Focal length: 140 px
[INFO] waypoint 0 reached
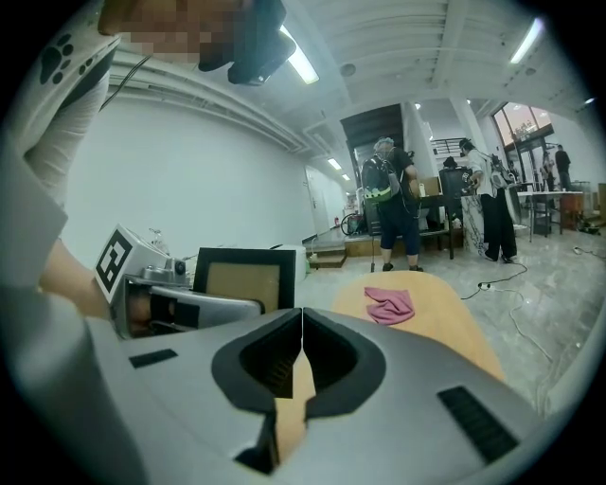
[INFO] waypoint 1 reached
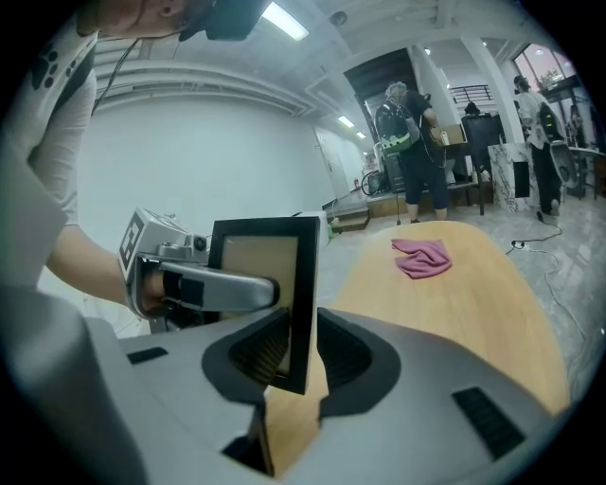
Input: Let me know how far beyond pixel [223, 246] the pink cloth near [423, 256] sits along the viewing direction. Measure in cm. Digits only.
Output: 19.8
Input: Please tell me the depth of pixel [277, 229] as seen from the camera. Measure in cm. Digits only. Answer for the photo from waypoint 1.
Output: 11.7
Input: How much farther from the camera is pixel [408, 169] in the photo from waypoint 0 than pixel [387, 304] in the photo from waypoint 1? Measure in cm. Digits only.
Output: 75.3
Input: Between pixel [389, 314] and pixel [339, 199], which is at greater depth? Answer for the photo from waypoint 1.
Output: pixel [339, 199]
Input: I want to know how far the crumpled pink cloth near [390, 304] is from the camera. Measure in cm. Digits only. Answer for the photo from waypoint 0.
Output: 41.2
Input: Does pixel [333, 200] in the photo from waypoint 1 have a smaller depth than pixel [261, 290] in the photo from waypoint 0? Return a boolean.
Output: False
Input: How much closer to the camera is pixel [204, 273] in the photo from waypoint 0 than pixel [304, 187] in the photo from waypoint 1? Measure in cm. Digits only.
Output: 240.2
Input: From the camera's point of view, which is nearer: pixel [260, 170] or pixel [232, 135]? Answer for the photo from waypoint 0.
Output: pixel [232, 135]
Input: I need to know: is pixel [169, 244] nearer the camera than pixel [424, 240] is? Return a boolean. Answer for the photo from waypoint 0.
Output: True
